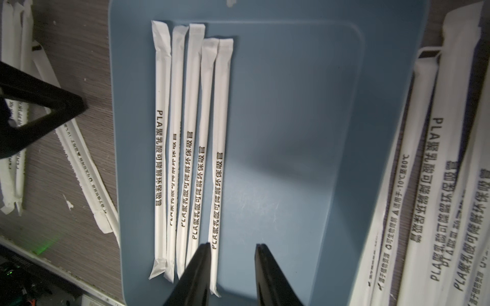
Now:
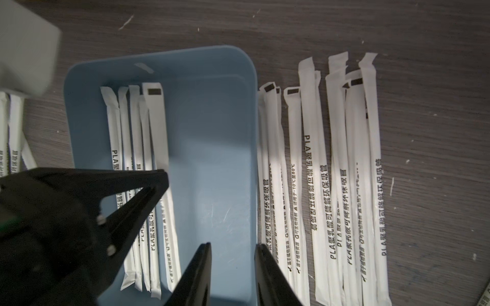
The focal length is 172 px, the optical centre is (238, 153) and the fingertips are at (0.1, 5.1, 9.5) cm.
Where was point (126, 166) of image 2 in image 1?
[172, 133]
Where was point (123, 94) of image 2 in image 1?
[181, 37]
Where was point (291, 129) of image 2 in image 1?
[414, 108]
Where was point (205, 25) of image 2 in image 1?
out of view
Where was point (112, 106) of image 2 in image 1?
[162, 51]
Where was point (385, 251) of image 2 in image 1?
out of view
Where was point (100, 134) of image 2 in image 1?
[146, 86]
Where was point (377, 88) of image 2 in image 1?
out of view
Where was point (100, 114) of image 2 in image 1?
[148, 58]
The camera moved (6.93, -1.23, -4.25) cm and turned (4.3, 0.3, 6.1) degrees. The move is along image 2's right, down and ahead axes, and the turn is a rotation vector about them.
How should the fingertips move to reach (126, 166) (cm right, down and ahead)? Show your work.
Same point in image 1: (172, 133)
Lens distortion: small
Without the rotation = (172, 133) rotated by (-4.3, -0.3, -6.1) degrees = (170, 153)
Shift in x = 170 - 126 = 44 px
Pixels from centre = 170 - 238 = -68 px
Depth = (focal length * move right - pixels from centre * move ahead) / shift = (172 * 6.93 - (-68) * (-4.25)) / 44 = (1191.96 - 289) / 44 = 902.96 / 44 = 20.5 cm
Right of the camera ~ -13.4 cm
Down from the camera ~ 1.4 cm
From the fingertips = (right, down, depth) - fingertips = (-13.4, 1.4, 20.5) - (0.1, 5.1, 9.5) = (-13.5, -3.7, 11.0) cm
Would the fingertips close on that exact spot? no
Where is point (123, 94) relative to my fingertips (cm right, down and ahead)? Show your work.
Same point in image 1: (181, 37)
Lens distortion: small
Without the rotation = (181, 37) rotated by (-4.3, -0.3, -6.1) degrees = (172, 61)
Shift in x = 172 - 123 = 49 px
Pixels from centre = 172 - 238 = -66 px
Depth = (focal length * move right - pixels from centre * move ahead) / shift = (172 * 6.93 - (-66) * (-4.25)) / 49 = (1191.96 - 280.5) / 49 = 911.46 / 49 = 18.6 cm
Right of the camera ~ -12.4 cm
Down from the camera ~ -5.9 cm
From the fingertips = (right, down, depth) - fingertips = (-12.4, -5.9, 18.6) - (0.1, 5.1, 9.5) = (-12.5, -11.0, 9.1) cm
Would the fingertips close on that exact spot? no
